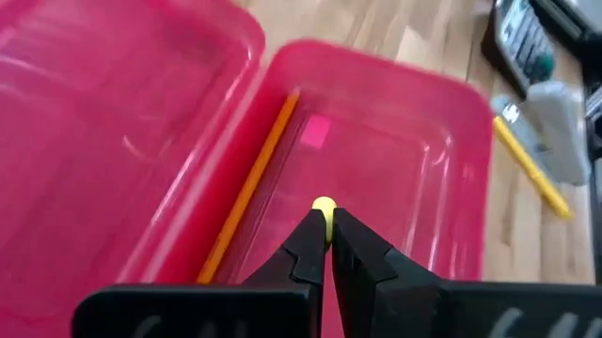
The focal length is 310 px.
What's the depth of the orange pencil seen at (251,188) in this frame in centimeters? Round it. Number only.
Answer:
19
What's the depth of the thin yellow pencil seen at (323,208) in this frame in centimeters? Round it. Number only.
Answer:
10
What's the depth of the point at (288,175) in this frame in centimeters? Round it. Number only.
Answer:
21
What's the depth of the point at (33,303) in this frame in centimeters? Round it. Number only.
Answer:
14
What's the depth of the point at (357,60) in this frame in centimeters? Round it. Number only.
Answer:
20
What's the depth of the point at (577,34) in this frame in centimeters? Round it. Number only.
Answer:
46
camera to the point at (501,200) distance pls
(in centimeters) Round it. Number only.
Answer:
30
